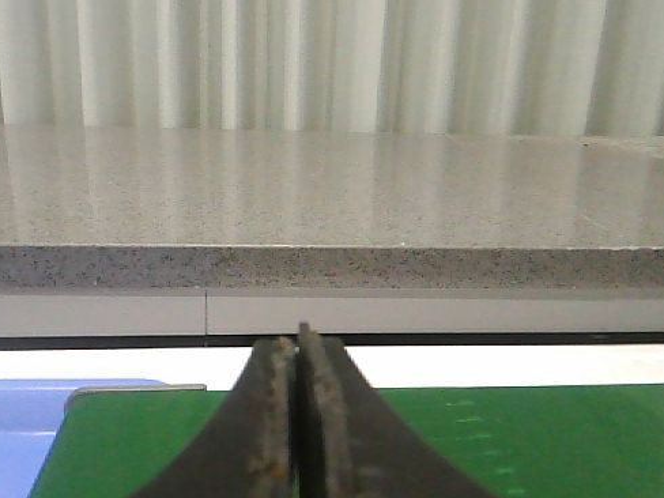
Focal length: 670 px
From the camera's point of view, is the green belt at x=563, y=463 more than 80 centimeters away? no
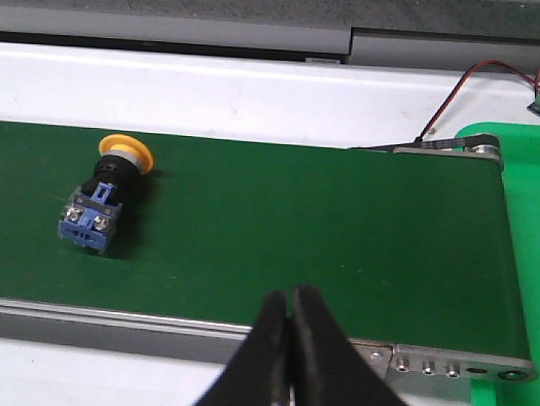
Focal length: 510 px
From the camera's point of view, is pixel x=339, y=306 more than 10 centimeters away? yes
